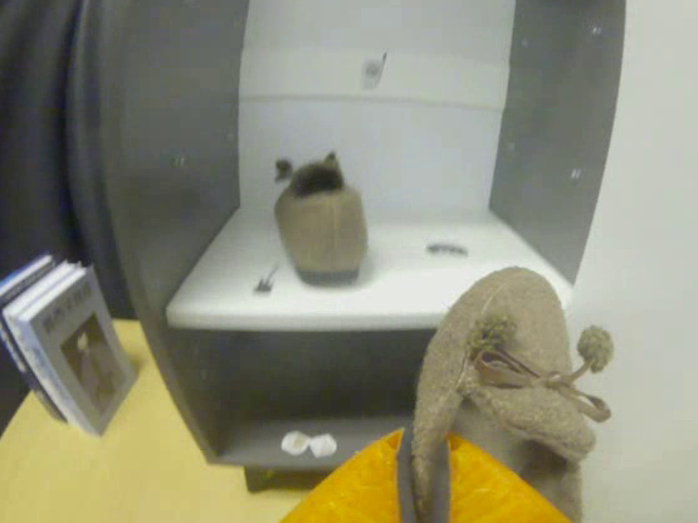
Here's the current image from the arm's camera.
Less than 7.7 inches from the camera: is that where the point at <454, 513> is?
Yes.
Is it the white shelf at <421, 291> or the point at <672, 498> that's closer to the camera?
The point at <672, 498>.
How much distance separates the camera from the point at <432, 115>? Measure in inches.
19.0 inches.
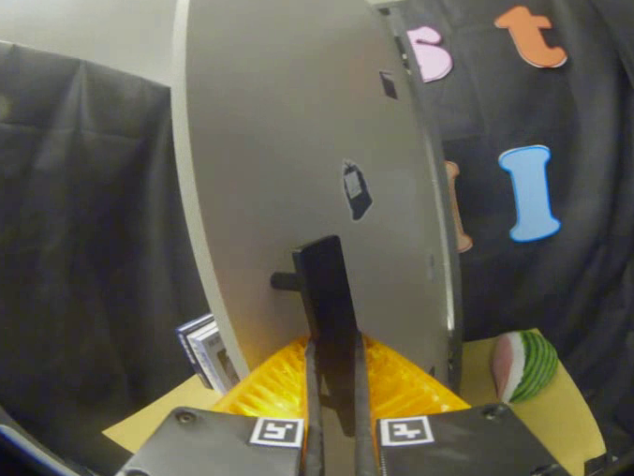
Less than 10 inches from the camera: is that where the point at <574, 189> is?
No.
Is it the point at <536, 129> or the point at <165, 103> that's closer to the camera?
The point at <536, 129>.
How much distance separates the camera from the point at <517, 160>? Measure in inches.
25.7 inches.
